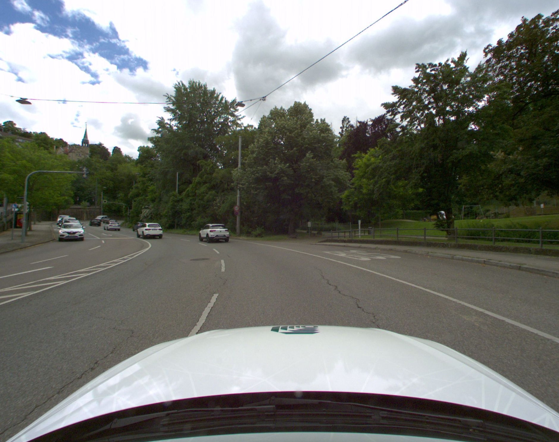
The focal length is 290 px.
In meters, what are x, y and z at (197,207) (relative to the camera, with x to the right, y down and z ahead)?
(-11.44, -1.83, 40.66)

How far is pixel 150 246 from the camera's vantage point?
841 inches

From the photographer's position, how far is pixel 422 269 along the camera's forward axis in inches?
330

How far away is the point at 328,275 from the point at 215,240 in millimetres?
17051

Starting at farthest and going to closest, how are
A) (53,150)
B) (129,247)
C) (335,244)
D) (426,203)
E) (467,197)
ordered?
1. (53,150)
2. (467,197)
3. (129,247)
4. (335,244)
5. (426,203)

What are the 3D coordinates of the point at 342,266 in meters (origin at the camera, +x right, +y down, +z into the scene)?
(2.04, 1.46, 9.28)

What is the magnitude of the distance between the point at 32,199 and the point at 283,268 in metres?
33.0

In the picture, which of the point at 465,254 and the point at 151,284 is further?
the point at 465,254

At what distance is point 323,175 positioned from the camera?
87.8ft

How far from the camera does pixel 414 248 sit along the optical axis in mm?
13608

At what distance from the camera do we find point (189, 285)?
7238 millimetres

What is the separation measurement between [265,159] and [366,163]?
33.0ft

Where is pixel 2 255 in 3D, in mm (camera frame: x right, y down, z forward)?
(-16233, 1979, 17602)

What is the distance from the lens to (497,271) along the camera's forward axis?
755 centimetres

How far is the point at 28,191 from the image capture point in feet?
94.3

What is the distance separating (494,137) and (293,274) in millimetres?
15457

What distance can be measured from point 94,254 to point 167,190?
3594cm

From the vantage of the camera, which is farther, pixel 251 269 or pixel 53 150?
pixel 53 150

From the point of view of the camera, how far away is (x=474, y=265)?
28.3 feet

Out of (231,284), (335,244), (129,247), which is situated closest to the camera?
(231,284)

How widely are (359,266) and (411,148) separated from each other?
10.0 meters

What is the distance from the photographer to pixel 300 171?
90.1 feet

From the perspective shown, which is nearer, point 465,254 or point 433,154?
point 465,254
